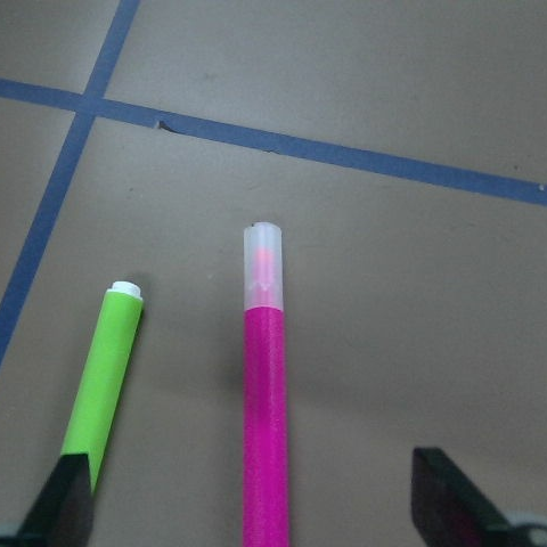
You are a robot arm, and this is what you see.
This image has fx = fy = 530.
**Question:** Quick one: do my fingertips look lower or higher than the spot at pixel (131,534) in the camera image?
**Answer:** Higher.

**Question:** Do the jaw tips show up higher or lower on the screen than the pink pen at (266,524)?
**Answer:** Higher.

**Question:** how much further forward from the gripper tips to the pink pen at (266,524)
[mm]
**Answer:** About 16 mm.

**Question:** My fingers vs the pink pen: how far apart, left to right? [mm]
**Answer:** 8 mm to the right.

